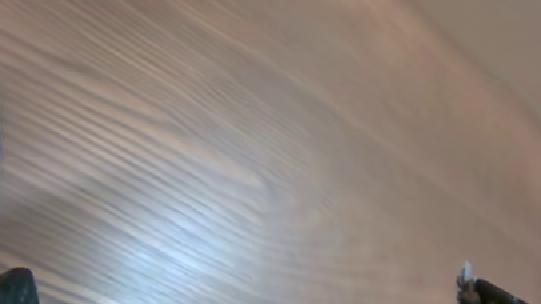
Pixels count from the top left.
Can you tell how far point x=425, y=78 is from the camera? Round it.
0.45 meters
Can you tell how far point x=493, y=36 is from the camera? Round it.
0.46 meters
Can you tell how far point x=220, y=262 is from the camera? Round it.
0.31 meters
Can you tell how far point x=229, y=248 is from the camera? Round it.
0.32 meters
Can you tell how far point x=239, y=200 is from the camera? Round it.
0.32 meters
